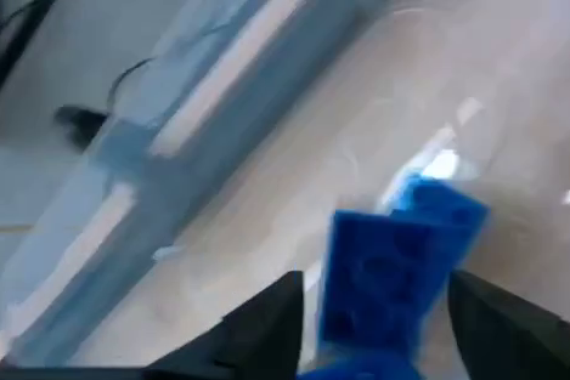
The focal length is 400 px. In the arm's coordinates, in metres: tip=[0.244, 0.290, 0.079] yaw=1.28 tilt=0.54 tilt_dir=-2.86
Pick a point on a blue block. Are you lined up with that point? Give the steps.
Blue block: at (394, 273)
Spot straight below the gripper: (375, 290)
Offset right in the image ≈ 0.005 m
Offset up in the image ≈ 0.005 m
Image right, in the arm's axes = (cos(yaw), sin(yaw)) = (cos(1.28), sin(1.28)) = (0.287, 0.958)
Image up, in the arm's axes = (-sin(yaw), cos(yaw)) = (-0.958, 0.287)
Move = offset right · image right + offset up · image up = 0.005 · (0.287, 0.958) + 0.005 · (-0.958, 0.287) = (-0.003, 0.006) m
Goal = tip + move = (0.244, 0.290) + (-0.003, 0.006) = (0.241, 0.296) m
Distance to move = √((-0.003)² + 0.006²) = 0.007 m
Lined up (within 0.02 m)? 0.007 < 0.02, so yes
